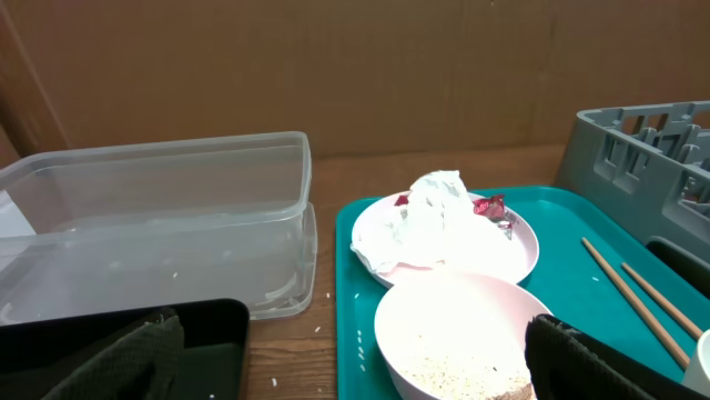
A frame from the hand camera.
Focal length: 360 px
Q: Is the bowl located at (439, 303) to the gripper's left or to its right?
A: Right
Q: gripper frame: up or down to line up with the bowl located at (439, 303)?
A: Down
